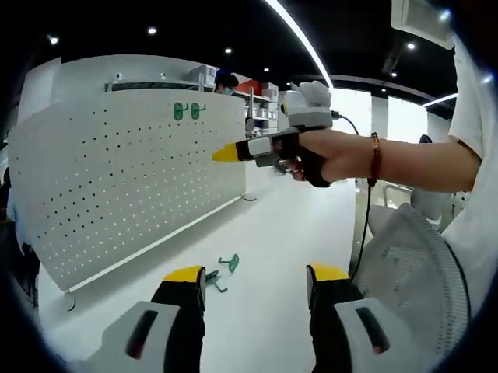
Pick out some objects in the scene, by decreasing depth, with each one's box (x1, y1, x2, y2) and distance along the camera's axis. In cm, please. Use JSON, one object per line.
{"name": "green hook", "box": [191, 103, 206, 120], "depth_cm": 37.5}
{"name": "green hook", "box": [174, 103, 188, 120], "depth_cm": 33.1}
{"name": "green hook", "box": [218, 253, 240, 274], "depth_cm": 30.7}
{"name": "green hook", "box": [206, 270, 228, 293], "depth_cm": 27.6}

